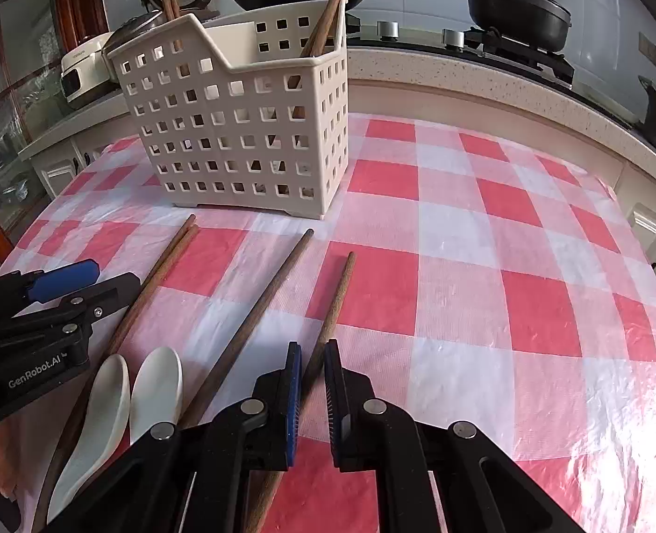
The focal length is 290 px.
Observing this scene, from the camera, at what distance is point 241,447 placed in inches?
2.37

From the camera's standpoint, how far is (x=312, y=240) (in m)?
0.184

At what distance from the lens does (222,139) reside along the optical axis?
16.2 centimetres

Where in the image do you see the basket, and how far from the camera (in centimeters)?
(235, 127), 15.3 centimeters

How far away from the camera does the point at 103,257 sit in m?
0.188

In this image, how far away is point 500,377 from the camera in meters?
0.116

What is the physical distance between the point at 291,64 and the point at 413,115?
0.887 feet

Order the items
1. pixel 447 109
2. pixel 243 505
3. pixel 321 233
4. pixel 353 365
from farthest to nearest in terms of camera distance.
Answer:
pixel 447 109 > pixel 321 233 > pixel 353 365 > pixel 243 505

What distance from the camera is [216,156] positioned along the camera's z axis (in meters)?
0.173

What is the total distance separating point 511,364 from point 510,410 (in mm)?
25

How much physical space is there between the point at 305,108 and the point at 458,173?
170 mm

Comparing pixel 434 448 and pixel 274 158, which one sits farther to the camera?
pixel 274 158

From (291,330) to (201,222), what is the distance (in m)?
0.122

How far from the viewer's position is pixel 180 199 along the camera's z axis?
0.214 m

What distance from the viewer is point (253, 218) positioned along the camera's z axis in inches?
7.96

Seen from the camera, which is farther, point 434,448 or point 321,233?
point 321,233

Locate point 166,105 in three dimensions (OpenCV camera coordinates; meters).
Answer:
(-0.104, -0.108, 0.146)

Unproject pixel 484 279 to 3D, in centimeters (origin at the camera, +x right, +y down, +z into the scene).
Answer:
(9.6, 0.7, 15.8)
